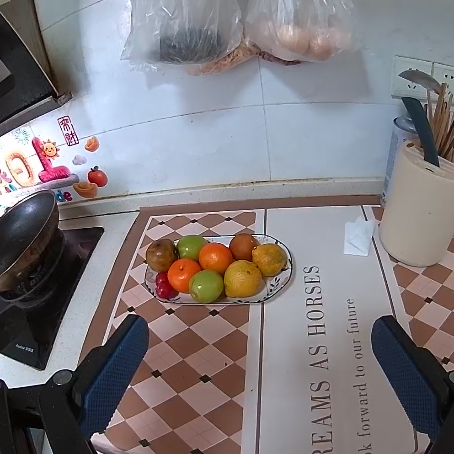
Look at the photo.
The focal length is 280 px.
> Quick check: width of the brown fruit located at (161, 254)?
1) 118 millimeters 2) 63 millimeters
2
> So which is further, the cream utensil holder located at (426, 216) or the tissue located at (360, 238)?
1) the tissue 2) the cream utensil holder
1
